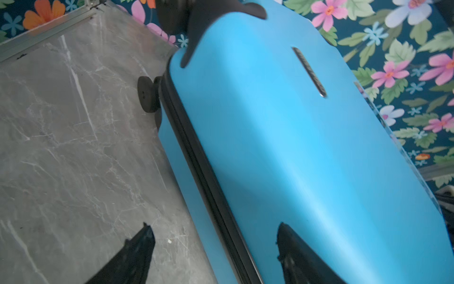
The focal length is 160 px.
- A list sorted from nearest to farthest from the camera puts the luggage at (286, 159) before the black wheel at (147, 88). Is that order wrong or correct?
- correct
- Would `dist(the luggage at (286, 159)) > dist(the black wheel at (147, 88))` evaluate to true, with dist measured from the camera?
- no
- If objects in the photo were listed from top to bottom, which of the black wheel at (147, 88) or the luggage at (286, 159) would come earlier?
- the black wheel
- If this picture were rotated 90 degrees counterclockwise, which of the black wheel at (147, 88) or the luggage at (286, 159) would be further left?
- the black wheel
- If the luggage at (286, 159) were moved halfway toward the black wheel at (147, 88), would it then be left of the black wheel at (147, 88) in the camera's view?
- no
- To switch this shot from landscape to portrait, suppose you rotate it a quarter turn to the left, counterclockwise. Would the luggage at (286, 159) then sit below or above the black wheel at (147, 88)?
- above
